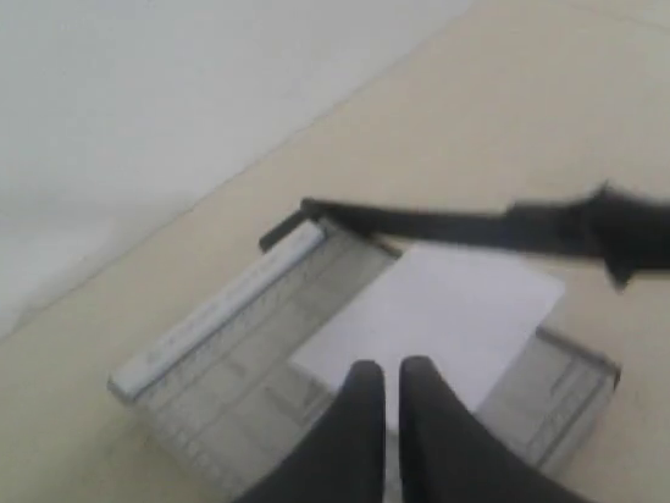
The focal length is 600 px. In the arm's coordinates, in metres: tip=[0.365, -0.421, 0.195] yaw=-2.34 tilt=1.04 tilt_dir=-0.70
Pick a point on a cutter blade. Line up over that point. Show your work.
Cutter blade: pixel (547, 227)
Going straight down, the gripper lands: below the picture
Error right in the picture ≈ 0.059 m
Error up in the picture ≈ 0.130 m
Picture right, in the arm's axes = (cos(yaw), sin(yaw)) = (cos(-2.34), sin(-2.34)) = (-0.696, -0.718)
Picture up, in the arm's axes = (-sin(yaw), cos(yaw)) = (0.718, -0.696)
Move = error right · picture right + error up · picture up = 0.059 · (-0.696, -0.718) + 0.130 · (0.718, -0.696) = (0.052, -0.133) m
Target = tip + move = (0.365, -0.421) + (0.052, -0.133) = (0.417, -0.554) m
Distance to move = √(0.052² + (-0.133)²) = 0.143 m
Lined up before moving (within 0.02 m)? 0.143 ≥ 0.02, so no
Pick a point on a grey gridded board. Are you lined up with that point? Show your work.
Grey gridded board: pixel (231, 353)
Going straight down, the gripper lands: below the picture
Error right in the picture ≈ -0.115 m
Error up in the picture ≈ 0.133 m
Picture right, in the arm's axes = (cos(yaw), sin(yaw)) = (cos(-2.34), sin(-2.34)) = (-0.696, -0.718)
Picture up, in the arm's axes = (-sin(yaw), cos(yaw)) = (0.718, -0.696)
Move = error right · picture right + error up · picture up = -0.115 · (-0.696, -0.718) + 0.133 · (0.718, -0.696) = (0.176, -0.010) m
Target = tip + move = (0.365, -0.421) + (0.176, -0.010) = (0.541, -0.431) m
Distance to move = √(0.176² + (-0.010)²) = 0.176 m
Lined up (within 0.02 m)? 0.176 ≥ 0.02, so no
